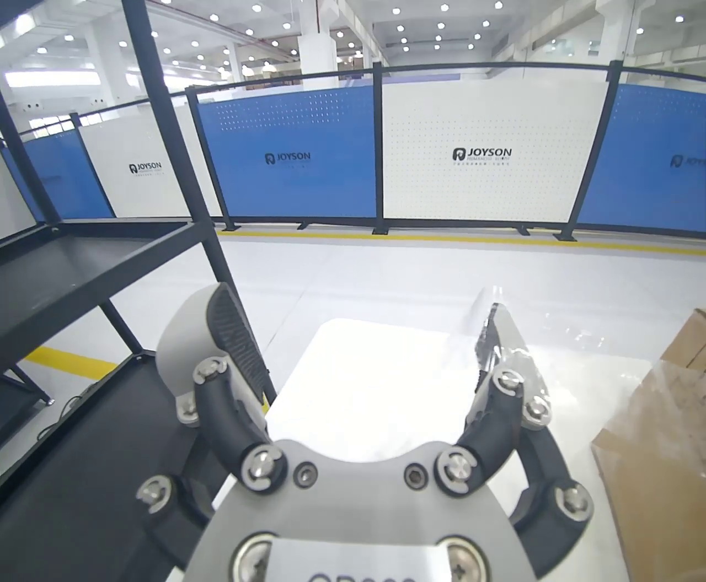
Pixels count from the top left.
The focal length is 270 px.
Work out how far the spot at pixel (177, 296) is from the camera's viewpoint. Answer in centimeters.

I'd estimate 157.8 centimeters.

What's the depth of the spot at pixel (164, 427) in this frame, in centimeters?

That's 48.1 centimeters.

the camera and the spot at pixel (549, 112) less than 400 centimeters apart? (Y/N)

Y

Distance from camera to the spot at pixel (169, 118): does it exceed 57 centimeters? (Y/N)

N

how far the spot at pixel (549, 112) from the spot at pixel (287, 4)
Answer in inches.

Roughly 184.1 inches in a straight line.

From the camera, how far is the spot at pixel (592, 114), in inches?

Somewhere near 60.9 inches.

